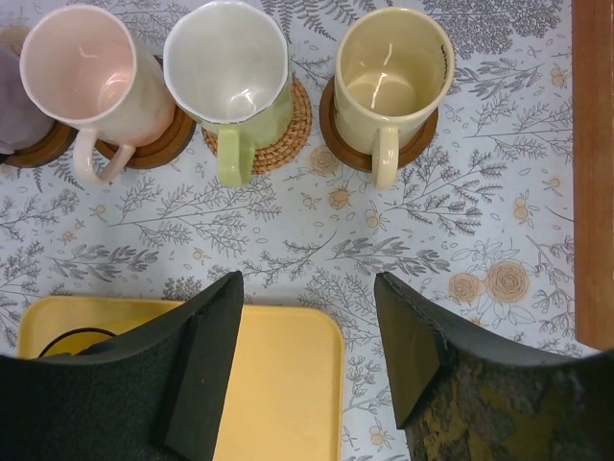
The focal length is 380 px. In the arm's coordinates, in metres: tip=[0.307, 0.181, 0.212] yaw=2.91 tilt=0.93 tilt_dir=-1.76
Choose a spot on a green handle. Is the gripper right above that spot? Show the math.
Green handle: at (235, 151)
Going straight down, the gripper lands at: (322, 266)
Gap right in the image: about -0.056 m
Gap up in the image: about 0.080 m
Image right, in the arm's axes = (cos(yaw), sin(yaw)) = (cos(2.91), sin(2.91)) = (-0.973, 0.230)
Image up, in the arm's axes = (-sin(yaw), cos(yaw)) = (-0.230, -0.973)
Move = gap right * image right + gap up * image up = -0.056 * (-0.973, 0.230) + 0.080 * (-0.230, -0.973) = (0.036, -0.091) m
Target = tip + move = (0.307, 0.181) + (0.036, -0.091) = (0.343, 0.090) m
Distance to move = sqrt(0.036^2 + (-0.091)^2) = 0.098 m
Lined up (within 0.02 m)? 0.098 >= 0.02, so no
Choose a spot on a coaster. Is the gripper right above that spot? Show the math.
Coaster: at (270, 157)
Going straight down, the gripper lands at: (322, 266)
Gap right in the image: about -0.050 m
Gap up in the image: about 0.102 m
Image right, in the arm's axes = (cos(yaw), sin(yaw)) = (cos(2.91), sin(2.91)) = (-0.973, 0.230)
Image up, in the arm's axes = (-sin(yaw), cos(yaw)) = (-0.230, -0.973)
Move = gap right * image right + gap up * image up = -0.050 * (-0.973, 0.230) + 0.102 * (-0.230, -0.973) = (0.025, -0.111) m
Target = tip + move = (0.307, 0.181) + (0.025, -0.111) = (0.332, 0.070) m
Distance to move = sqrt(0.025^2 + (-0.111)^2) = 0.114 m
Lined up (within 0.02 m)? 0.114 >= 0.02, so no
